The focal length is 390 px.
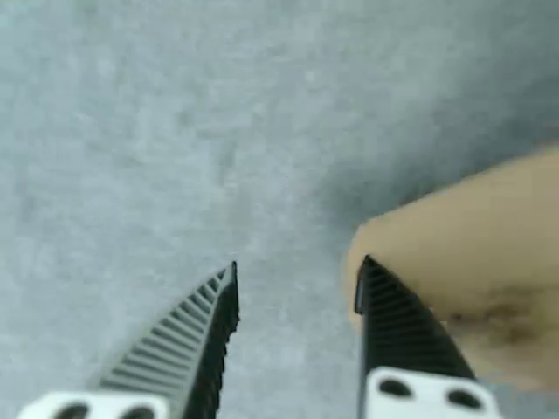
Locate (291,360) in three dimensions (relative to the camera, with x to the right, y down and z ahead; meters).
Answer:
(0.006, 0.063, 0.166)

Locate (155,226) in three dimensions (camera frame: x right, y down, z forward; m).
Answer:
(-0.051, 0.007, 0.164)

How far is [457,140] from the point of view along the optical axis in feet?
0.49

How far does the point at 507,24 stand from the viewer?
14.3 centimetres

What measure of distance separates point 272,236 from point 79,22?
0.11 meters

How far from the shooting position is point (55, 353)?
0.580 ft

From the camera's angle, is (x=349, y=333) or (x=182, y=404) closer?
(x=182, y=404)

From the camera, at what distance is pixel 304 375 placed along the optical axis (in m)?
0.17

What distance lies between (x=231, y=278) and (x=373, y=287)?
0.137 feet

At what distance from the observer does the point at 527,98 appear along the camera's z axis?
0.14 meters

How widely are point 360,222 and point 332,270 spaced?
0.02 metres

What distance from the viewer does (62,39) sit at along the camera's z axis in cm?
15.8

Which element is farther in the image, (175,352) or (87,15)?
(87,15)

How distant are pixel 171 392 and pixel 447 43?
0.14m

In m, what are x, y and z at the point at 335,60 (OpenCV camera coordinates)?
(0.022, -0.056, 0.149)

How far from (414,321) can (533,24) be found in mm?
120

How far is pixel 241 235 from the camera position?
161 millimetres

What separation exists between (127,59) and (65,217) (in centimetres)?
7.1

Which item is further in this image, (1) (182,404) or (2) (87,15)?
(2) (87,15)

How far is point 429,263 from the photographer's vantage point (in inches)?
4.50

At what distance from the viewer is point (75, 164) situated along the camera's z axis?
164 millimetres
